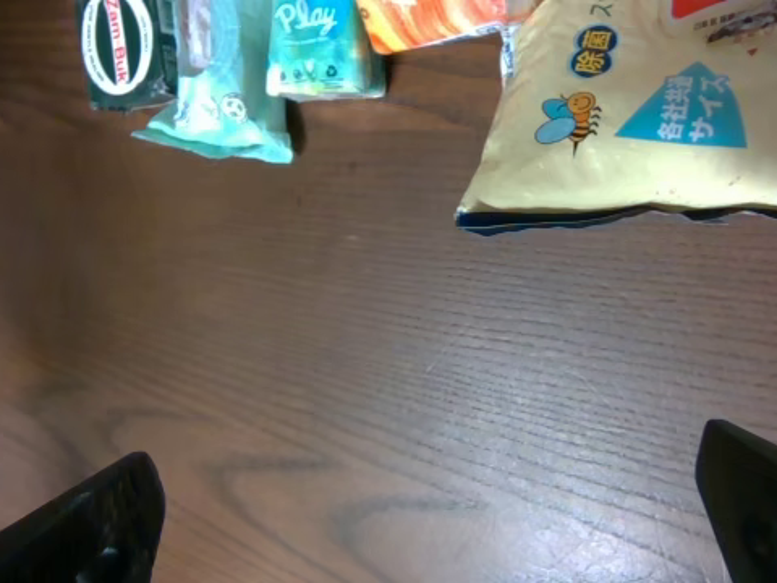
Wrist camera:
What lateral offset do the fingertips have to make up to be aligned with the snack bag at pixel (700, 123)? Round it.
=> 7 cm to the right to line up with the snack bag at pixel (700, 123).
Give the straight-line distance between the small teal pack at pixel (326, 63) and the tool tip. Round it.
=> Close to 19 cm.
How much should the hand move up or down, in its own frame, to line up with the snack bag at pixel (700, 123)? Round it.
=> Roughly 5 cm up.
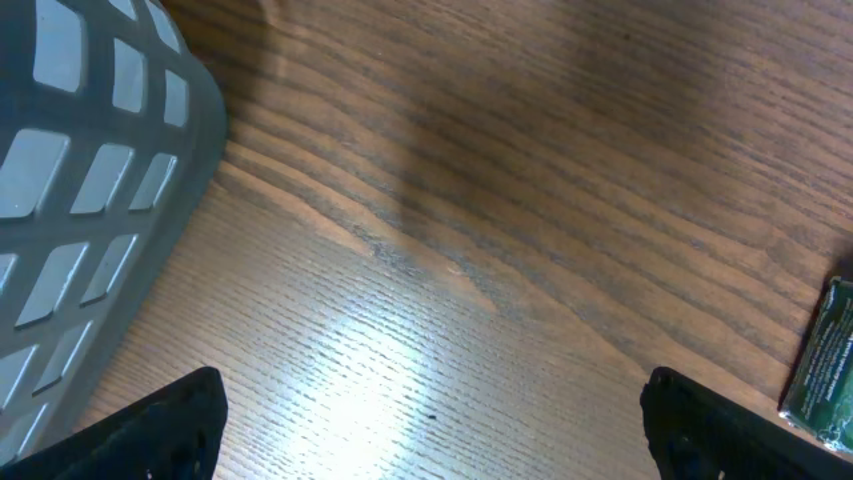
What lateral offset do the fingertips have to make up to be aligned with the dark green ointment box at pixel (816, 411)? Round it.
=> 15 cm to the right to line up with the dark green ointment box.
How much should the hand move up or down, in its own frame, to line up with the dark green ointment box? Round it.
=> Roughly 6 cm down.
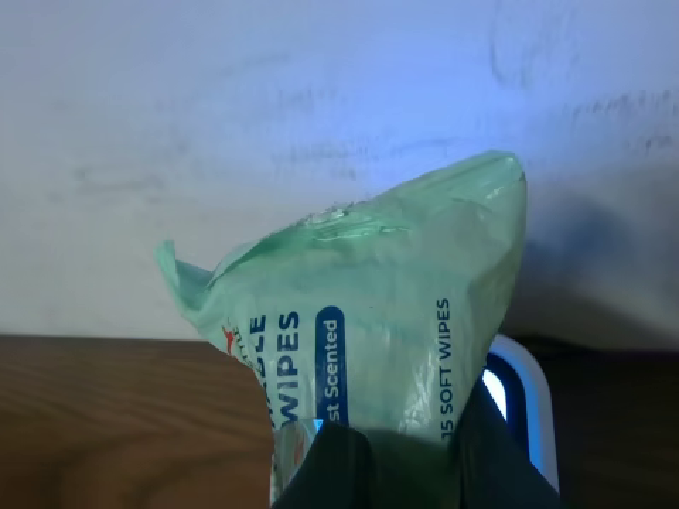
How much should the hand move up or down, in its own frame, to line up with the teal pack? Round it.
=> Roughly 3 cm up.
